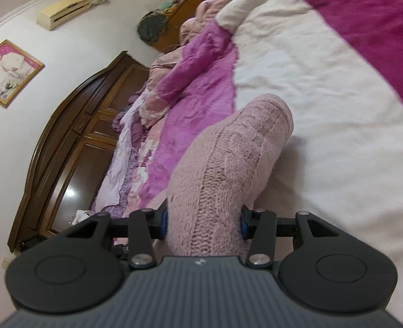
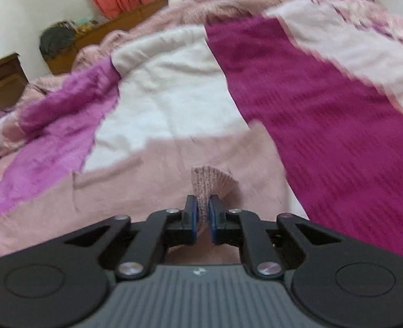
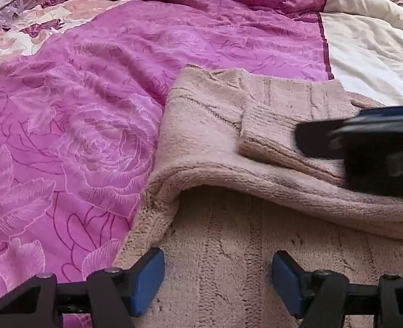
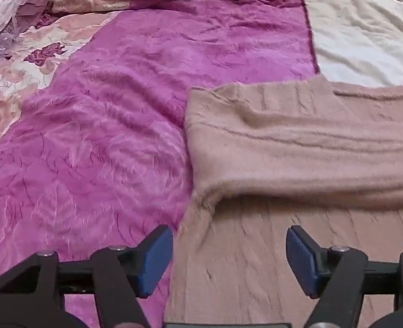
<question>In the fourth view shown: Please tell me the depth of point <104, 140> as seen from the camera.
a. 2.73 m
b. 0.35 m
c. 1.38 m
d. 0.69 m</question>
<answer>b. 0.35 m</answer>
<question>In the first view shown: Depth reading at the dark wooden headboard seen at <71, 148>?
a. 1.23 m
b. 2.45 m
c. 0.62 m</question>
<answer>a. 1.23 m</answer>
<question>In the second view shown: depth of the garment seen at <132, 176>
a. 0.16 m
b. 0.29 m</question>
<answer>b. 0.29 m</answer>
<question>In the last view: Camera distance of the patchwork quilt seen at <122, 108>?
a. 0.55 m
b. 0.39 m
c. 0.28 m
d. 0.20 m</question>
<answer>b. 0.39 m</answer>
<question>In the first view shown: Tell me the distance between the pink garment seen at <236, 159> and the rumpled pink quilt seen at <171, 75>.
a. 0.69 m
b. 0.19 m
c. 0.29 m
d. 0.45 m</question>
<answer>a. 0.69 m</answer>
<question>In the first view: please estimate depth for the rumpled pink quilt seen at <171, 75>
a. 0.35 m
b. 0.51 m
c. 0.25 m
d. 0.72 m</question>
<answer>d. 0.72 m</answer>
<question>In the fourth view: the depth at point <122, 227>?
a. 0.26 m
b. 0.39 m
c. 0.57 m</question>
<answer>a. 0.26 m</answer>
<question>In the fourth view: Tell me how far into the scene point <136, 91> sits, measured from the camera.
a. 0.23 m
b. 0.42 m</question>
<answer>b. 0.42 m</answer>
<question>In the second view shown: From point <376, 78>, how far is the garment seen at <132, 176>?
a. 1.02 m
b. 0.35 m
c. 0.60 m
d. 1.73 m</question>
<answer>b. 0.35 m</answer>
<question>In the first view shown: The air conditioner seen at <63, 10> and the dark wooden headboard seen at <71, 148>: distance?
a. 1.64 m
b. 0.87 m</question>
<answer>a. 1.64 m</answer>
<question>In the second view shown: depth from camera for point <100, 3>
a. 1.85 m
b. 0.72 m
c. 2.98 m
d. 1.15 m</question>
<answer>a. 1.85 m</answer>
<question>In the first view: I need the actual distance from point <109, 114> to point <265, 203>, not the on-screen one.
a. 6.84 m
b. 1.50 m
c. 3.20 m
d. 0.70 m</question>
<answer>b. 1.50 m</answer>
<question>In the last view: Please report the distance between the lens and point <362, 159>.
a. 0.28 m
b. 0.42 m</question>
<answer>a. 0.28 m</answer>
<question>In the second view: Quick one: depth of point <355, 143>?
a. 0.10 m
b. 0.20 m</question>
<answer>b. 0.20 m</answer>
